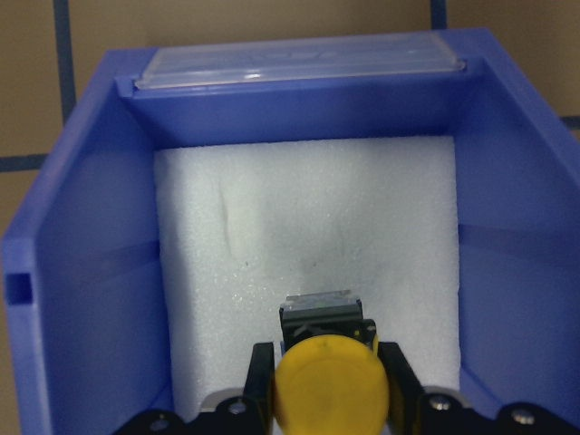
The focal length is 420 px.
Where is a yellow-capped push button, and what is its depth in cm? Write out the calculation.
Location: (331, 390)
Edge pixels: (275, 384), (387, 384)
Size in the image = 387 - 275 = 112 px
Actual size ~ 3.4 cm
Depth = focal length * actual size / size in the image = 420 * 3.4 / 112 = 12.8 cm
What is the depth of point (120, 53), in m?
0.222
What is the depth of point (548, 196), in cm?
16.1
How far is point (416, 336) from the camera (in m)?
0.243
